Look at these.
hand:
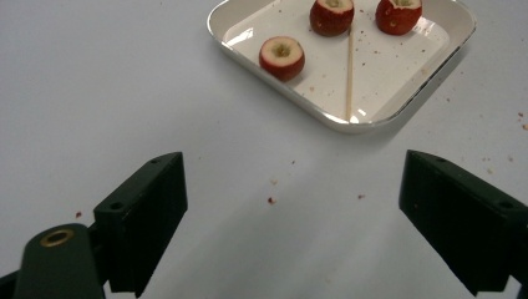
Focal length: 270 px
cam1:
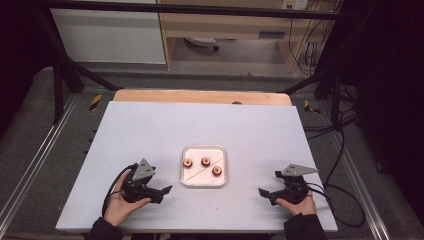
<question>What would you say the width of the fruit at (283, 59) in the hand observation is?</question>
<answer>Roughly 3.0 centimetres</answer>
